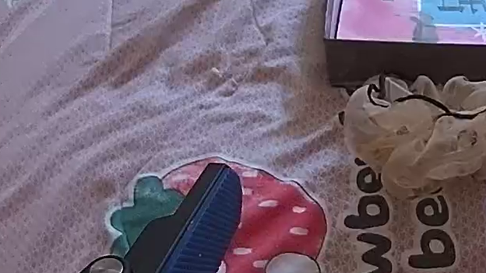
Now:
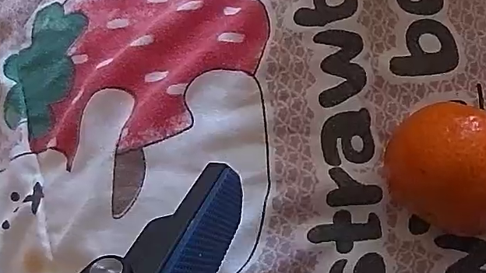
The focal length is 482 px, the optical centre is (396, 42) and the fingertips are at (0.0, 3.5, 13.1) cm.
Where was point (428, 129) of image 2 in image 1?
out of view
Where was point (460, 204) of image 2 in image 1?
out of view
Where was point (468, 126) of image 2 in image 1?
out of view
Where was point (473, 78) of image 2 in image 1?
[464, 272]
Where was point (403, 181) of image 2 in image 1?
out of view
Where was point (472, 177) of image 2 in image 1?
out of view
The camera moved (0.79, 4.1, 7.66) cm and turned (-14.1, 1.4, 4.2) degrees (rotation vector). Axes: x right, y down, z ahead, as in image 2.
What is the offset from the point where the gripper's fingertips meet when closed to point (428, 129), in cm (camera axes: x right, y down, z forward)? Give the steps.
In image 1: out of view, so can't triangulate
Estimated depth ≈ 12.2 cm
Right of the camera = (x - centre x) × depth / focal length = (428 - 396) × 12.2 / 482 = 0.8 cm
Down from the camera = (y - centre y) × depth / focal length = (129 - 42) × 12.2 / 482 = 2.2 cm
Offset = (right, down, depth) - fingertips = (0.8, 2.2, 12.2) - (0.0, 3.5, 13.1) = (0.8, -1.3, -0.9) cm
Between the fingers? maybe
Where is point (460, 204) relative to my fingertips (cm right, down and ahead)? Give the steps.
In image 1: out of view, so can't triangulate
Estimated depth ≈ 11.6 cm
Right of the camera ≈ 1.6 cm
Down from the camera ≈ 4.1 cm
Offset = (right, down, depth) - fingertips = (1.6, 4.1, 11.6) - (0.0, 3.5, 13.1) = (1.6, 0.6, -1.5) cm
Between the fingers? yes
